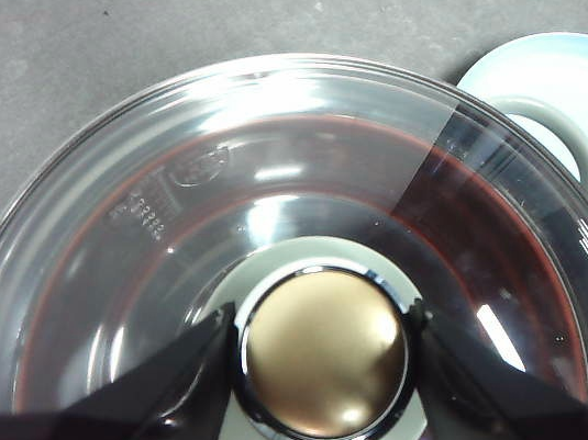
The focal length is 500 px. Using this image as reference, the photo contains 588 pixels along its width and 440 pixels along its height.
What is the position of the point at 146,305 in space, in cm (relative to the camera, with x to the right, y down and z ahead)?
(-6.6, 3.9, 23.1)

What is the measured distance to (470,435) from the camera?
85 mm

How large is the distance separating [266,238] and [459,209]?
0.091 m

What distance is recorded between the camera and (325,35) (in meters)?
0.378

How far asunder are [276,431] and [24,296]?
0.131 meters

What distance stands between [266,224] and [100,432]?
177mm

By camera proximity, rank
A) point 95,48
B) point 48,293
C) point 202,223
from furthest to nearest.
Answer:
point 95,48, point 202,223, point 48,293

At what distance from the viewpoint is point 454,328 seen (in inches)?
4.25

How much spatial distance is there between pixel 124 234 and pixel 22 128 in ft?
0.608

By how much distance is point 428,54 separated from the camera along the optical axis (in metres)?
0.374

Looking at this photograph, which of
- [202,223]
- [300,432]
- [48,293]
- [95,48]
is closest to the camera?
[300,432]

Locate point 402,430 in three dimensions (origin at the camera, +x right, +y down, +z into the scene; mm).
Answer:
(27, 52, 123)

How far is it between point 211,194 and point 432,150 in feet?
0.326

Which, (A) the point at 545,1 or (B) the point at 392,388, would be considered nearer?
(B) the point at 392,388

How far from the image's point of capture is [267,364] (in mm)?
110

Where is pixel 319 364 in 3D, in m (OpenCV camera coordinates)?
(0.006, 0.032, 0.109)

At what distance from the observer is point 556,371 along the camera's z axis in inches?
7.64

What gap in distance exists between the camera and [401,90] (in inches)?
8.00

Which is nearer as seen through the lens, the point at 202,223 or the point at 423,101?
the point at 423,101

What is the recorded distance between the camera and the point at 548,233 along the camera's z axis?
19.7 centimetres

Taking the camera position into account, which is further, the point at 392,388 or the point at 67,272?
the point at 67,272

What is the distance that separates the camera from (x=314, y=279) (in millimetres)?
115

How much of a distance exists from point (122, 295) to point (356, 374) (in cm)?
14.6
